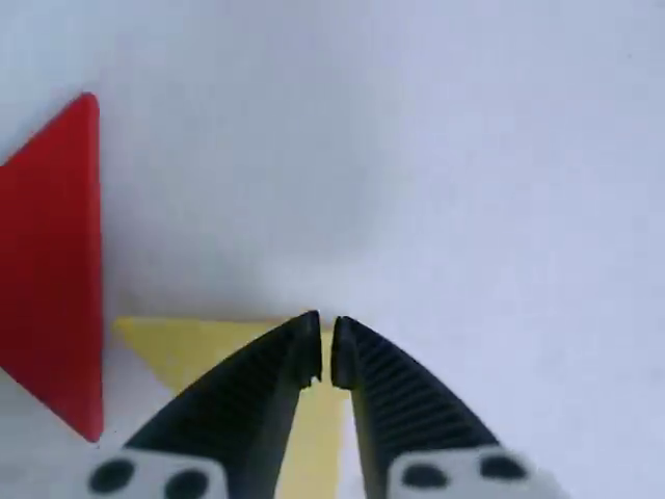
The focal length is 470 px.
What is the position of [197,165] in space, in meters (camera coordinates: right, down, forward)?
(-0.042, -0.024, 0.134)

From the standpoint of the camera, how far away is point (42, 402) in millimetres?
128

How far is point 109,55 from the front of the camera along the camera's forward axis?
0.415 feet

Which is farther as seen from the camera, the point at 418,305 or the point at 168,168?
the point at 418,305

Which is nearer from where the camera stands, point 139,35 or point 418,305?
point 139,35

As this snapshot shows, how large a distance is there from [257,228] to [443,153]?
0.06 m

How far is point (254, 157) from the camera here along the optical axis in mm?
138

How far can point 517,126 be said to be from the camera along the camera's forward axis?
0.15 m

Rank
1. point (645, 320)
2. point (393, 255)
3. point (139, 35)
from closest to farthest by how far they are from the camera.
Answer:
point (139, 35) < point (393, 255) < point (645, 320)

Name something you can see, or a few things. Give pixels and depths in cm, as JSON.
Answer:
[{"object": "yellow triangle", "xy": [198, 349], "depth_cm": 14.0}, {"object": "red triangle", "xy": [58, 250], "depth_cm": 12.6}]

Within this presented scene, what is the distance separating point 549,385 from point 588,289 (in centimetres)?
3.7

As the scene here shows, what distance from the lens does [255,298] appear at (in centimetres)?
14.2

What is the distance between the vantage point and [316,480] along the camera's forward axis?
0.15 metres

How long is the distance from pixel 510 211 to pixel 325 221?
0.06m

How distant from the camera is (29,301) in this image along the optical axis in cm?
12.5

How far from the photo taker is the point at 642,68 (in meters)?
0.16

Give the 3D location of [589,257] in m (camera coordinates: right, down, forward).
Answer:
(0.087, 0.003, 0.166)

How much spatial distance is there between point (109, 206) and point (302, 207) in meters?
0.05
